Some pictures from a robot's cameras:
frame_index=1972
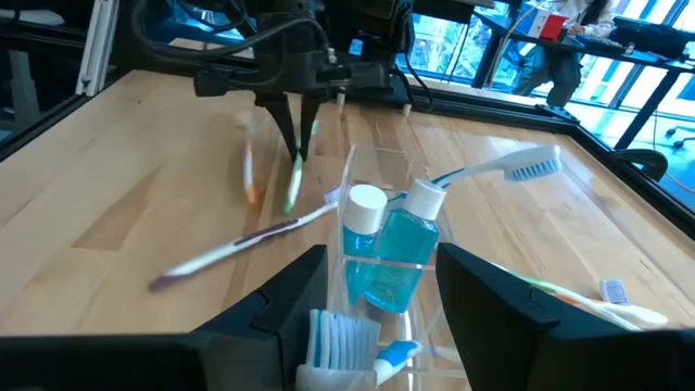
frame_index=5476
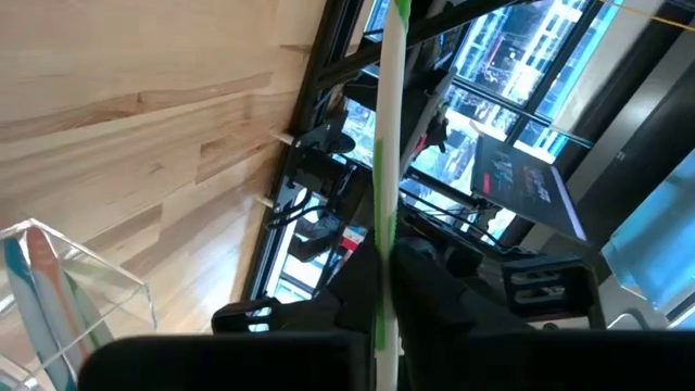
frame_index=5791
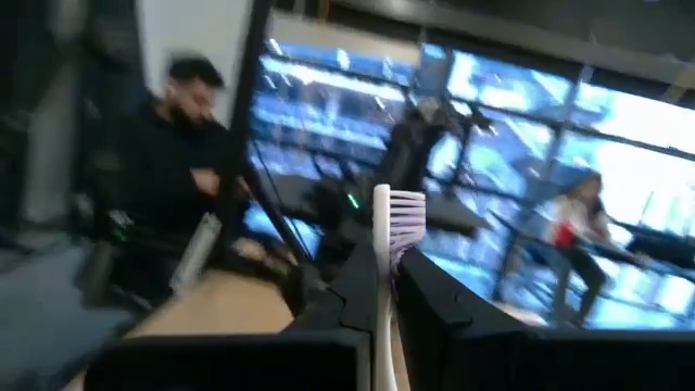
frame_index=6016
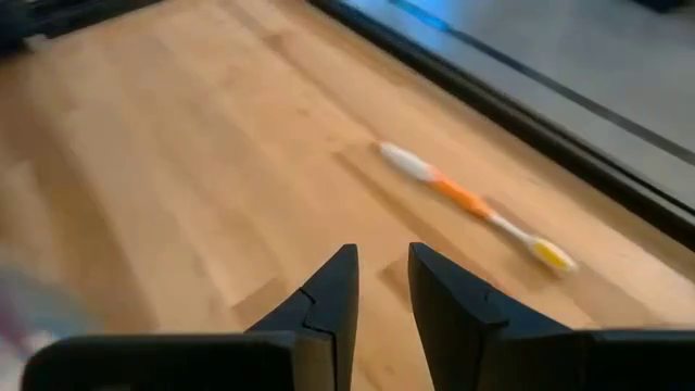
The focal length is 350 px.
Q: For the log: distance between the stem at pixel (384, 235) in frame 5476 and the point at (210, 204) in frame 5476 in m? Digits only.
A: 0.324
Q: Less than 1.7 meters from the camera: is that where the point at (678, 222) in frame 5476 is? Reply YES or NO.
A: NO
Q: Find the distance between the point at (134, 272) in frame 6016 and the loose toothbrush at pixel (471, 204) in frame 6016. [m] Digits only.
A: 0.257
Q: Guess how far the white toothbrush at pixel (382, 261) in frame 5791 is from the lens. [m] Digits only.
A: 0.092
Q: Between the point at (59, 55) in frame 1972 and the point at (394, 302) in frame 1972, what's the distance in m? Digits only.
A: 0.581
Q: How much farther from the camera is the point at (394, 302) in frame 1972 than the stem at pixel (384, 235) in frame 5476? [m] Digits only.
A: 0.143
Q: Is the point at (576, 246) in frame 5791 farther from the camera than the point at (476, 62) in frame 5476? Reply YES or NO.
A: NO
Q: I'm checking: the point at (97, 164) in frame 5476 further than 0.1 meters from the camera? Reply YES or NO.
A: YES
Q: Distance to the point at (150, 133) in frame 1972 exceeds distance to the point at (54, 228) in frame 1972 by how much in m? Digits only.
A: 0.125
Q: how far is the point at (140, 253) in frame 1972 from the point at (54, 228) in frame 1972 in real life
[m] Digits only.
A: 0.072
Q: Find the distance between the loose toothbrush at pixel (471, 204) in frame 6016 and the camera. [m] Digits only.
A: 0.270
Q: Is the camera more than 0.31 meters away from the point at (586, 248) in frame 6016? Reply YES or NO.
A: NO
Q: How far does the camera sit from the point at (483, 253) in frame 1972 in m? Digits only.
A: 0.329
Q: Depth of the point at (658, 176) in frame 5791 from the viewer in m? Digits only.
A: 3.292
